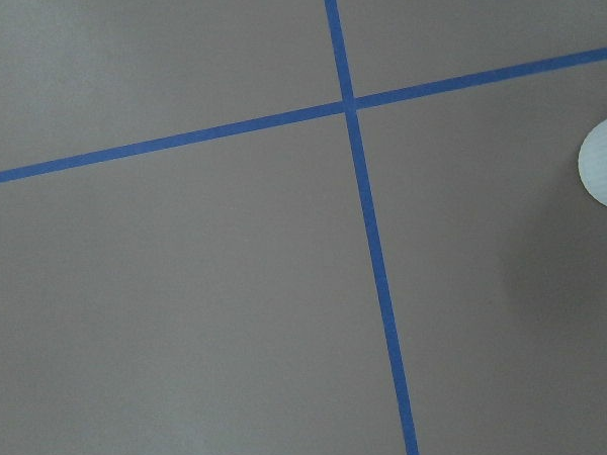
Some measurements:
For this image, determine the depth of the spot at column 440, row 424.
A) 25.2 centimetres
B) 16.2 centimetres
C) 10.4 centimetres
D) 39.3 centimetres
D

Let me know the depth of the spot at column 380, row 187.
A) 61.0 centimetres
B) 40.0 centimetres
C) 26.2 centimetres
B

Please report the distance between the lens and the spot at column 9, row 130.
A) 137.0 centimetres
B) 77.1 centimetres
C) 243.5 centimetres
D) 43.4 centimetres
D

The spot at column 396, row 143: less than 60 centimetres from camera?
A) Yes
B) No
A

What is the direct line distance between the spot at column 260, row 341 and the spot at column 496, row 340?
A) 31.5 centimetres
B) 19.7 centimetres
B

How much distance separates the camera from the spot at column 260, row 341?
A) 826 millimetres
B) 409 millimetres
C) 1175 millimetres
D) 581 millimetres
B

